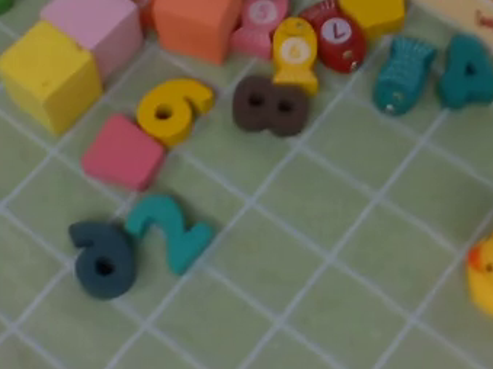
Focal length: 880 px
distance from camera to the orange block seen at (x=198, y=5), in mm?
443 mm.
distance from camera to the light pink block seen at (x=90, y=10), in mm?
440 mm.
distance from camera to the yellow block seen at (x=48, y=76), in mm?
427 mm.
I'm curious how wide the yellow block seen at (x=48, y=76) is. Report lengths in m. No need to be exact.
0.05 m.
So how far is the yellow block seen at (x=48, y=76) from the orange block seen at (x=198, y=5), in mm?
83 mm.
